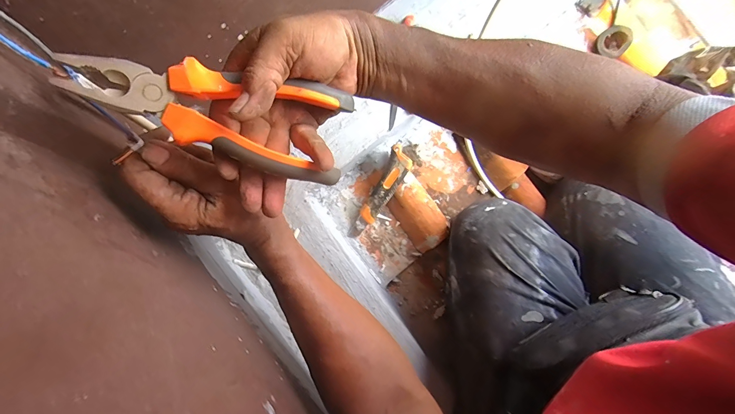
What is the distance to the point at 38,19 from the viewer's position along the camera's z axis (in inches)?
8.79

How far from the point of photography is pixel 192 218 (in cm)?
27.1

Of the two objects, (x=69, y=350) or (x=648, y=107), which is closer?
(x=69, y=350)

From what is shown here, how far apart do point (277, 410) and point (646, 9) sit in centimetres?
92.5

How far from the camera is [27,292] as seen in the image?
0.497 ft

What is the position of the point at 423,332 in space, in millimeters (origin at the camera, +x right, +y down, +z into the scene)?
(96, 216, 566)

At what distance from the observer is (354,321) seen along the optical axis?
13.45 inches

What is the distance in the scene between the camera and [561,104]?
25.2 centimetres

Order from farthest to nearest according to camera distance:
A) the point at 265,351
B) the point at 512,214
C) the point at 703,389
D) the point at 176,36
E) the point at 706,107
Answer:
the point at 512,214 → the point at 265,351 → the point at 176,36 → the point at 706,107 → the point at 703,389

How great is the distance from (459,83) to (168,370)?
0.292 metres

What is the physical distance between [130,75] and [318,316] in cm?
24.6

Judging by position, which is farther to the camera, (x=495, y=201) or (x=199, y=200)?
(x=495, y=201)

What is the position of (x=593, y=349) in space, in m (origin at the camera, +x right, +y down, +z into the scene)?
(0.221, 0.140, 0.322)

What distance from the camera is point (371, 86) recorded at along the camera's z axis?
0.948 ft

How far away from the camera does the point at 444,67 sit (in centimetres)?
26.8

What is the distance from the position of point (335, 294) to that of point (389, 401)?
11.6 cm

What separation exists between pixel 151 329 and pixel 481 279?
14.77 inches

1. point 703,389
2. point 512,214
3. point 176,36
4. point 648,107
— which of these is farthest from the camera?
point 512,214

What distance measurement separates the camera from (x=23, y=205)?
183 mm

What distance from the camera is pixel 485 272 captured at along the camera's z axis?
44.3 centimetres

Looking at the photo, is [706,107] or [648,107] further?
[648,107]

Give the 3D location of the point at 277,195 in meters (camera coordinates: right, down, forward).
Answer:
(-0.075, -0.010, 0.274)

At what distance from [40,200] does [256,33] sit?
0.571 ft
